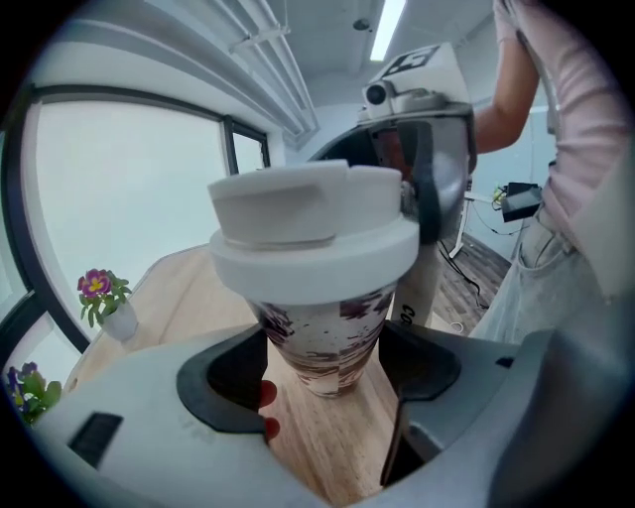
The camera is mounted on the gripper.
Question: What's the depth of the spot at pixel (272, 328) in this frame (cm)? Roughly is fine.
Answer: 9cm or so.

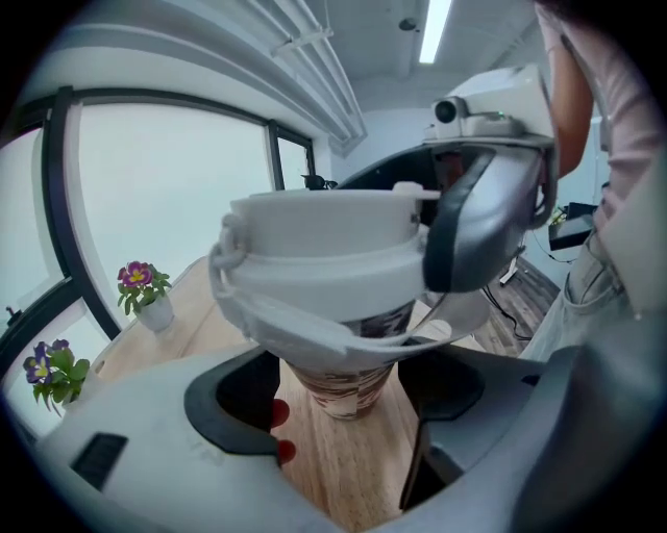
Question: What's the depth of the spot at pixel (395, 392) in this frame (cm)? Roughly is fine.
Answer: 15cm or so.

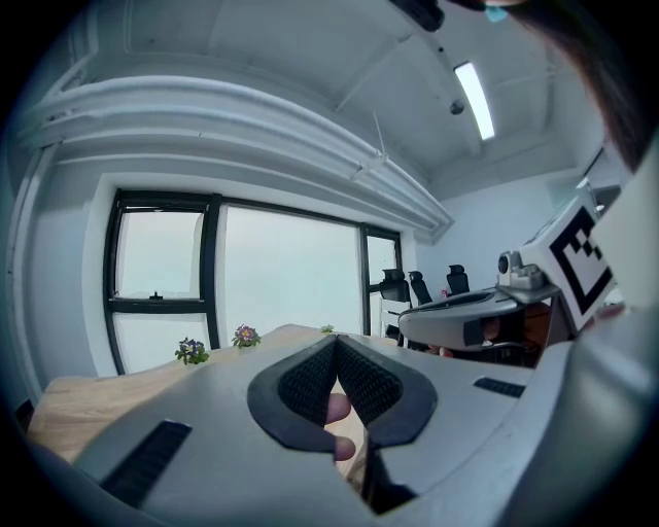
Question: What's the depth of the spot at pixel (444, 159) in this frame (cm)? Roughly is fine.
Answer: 237cm or so.

